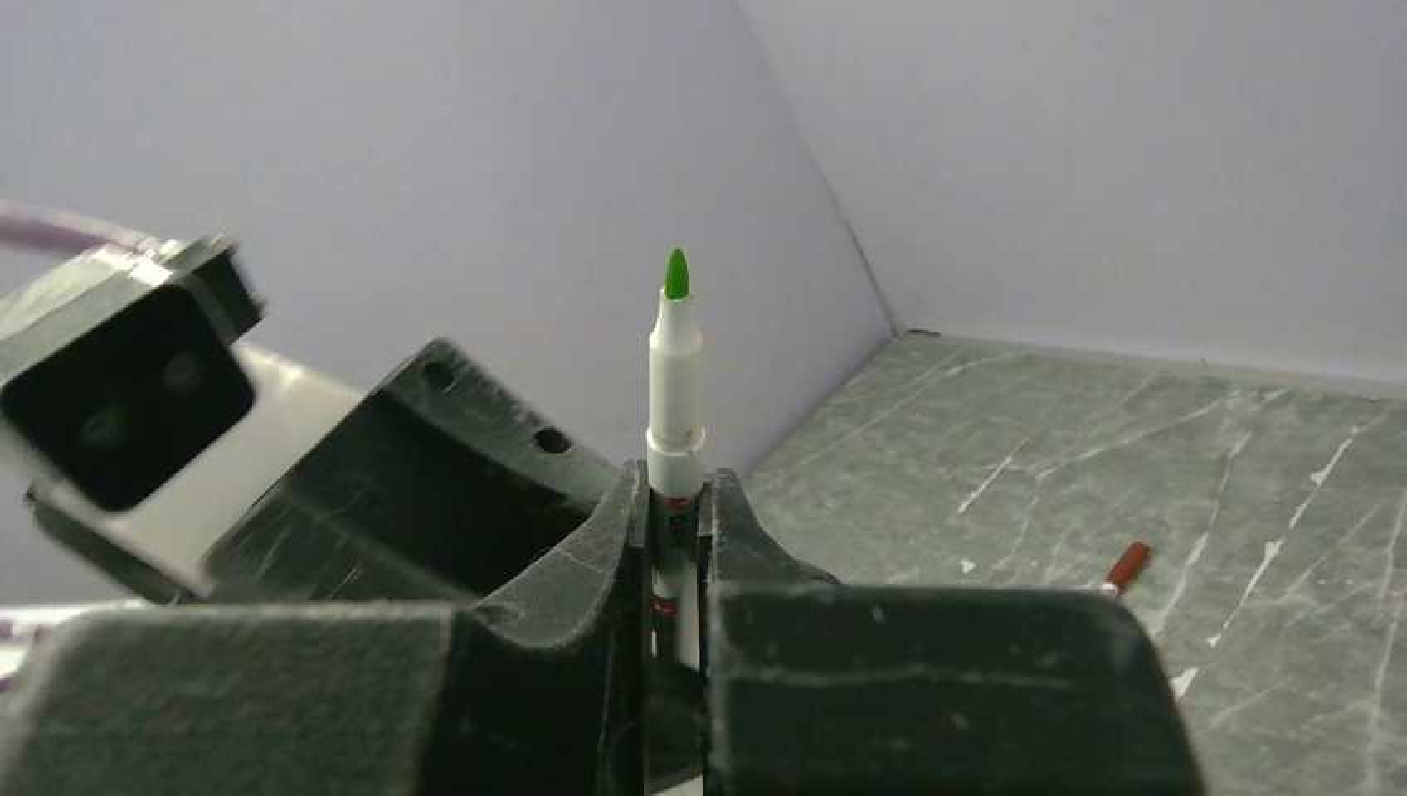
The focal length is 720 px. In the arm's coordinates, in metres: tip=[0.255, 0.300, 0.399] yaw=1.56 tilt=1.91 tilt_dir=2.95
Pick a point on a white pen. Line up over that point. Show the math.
White pen: at (676, 340)
Where the gripper would land: below the image
Offset right in the image ≈ 0.019 m
Offset up in the image ≈ -0.020 m, ignoring height (the point only appears above the landing spot because of the viewpoint)
Image right, in the arm's axes = (cos(yaw), sin(yaw)) = (cos(1.56), sin(1.56)) = (0.011, 1.000)
Image up, in the arm's axes = (-sin(yaw), cos(yaw)) = (-1.000, 0.011)
Move = offset right × image right + offset up × image up = 0.019 × (0.011, 1.000) + (-0.020) × (-1.000, 0.011) = (0.020, 0.019) m
Target = tip + move = (0.255, 0.300) + (0.020, 0.019) = (0.275, 0.319) m
Length of the move = √(0.020² + 0.019²) = 0.028 m
Lined up to begin with (within 0.02 m)? 0.028 ≥ 0.02, so no
